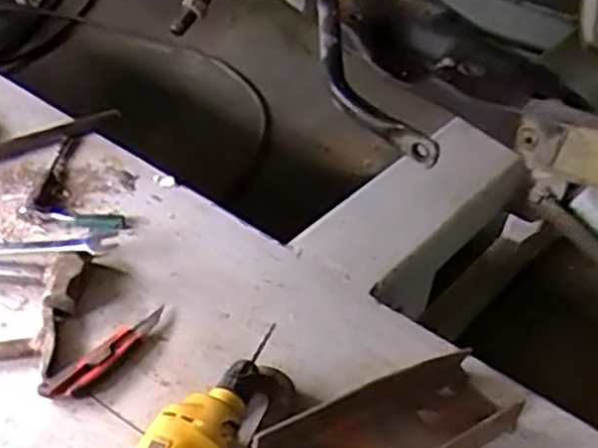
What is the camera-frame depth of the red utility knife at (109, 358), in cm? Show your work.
Edge pixels: (38, 393), (164, 306)
Real size across the line of sight ≈ 18.0 cm
Apparent size = sqrt((164 - 38)^2 + (393 - 306)^2) = 153 px
Focal length ≈ 720 px
Distance = focal length * real size / apparent size = 720 * 18.0 / 153 = 84.7 cm
